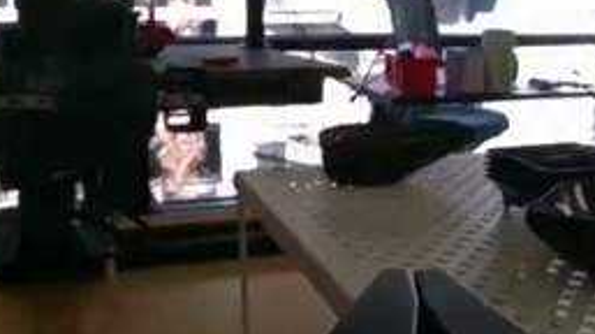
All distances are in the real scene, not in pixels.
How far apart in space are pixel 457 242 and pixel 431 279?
9.68 inches

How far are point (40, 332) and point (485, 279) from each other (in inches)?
17.27

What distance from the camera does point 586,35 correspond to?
396.4 cm

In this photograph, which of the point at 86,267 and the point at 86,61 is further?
the point at 86,267

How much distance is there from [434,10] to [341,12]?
0.454 meters

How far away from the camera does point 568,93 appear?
2.720 m

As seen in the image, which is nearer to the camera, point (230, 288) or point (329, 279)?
point (329, 279)

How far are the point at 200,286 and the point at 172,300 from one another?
1.47 inches

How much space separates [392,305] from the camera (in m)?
0.089

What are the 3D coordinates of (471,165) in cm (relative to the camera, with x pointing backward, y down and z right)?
(-48.5, -0.1, 11.4)

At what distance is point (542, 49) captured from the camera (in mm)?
3892

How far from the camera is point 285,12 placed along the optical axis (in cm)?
364.5

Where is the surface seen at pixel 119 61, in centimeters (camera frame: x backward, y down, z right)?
(-61.4, -8.5, -14.2)

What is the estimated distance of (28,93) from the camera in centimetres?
60.9

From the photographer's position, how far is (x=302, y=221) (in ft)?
1.234

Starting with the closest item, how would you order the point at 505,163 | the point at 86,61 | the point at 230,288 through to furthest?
the point at 505,163
the point at 86,61
the point at 230,288

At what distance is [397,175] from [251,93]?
84.4 cm

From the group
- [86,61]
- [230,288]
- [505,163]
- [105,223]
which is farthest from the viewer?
[105,223]

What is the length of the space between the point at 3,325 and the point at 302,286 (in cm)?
25.9

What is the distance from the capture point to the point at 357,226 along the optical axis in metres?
0.368

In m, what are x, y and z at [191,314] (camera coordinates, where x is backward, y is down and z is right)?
(-0.654, 0.127, -0.091)

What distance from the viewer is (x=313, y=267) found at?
0.326 meters
